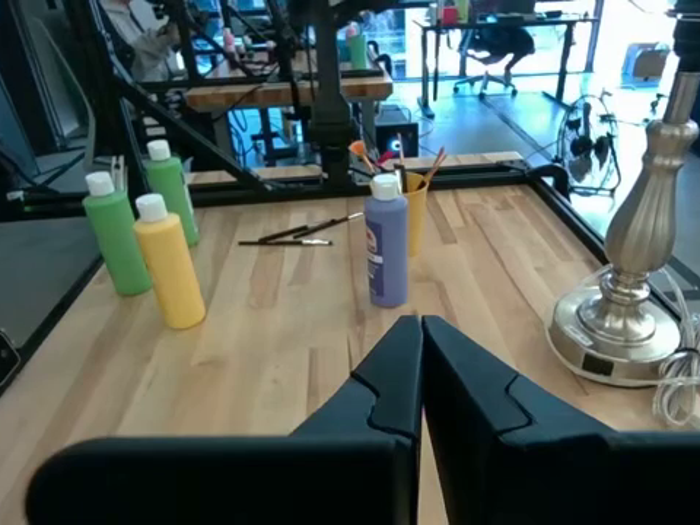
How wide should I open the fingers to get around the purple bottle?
about 4.6 cm
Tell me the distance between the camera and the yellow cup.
about 66.0 cm
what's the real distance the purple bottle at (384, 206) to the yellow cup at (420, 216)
about 14.2 cm
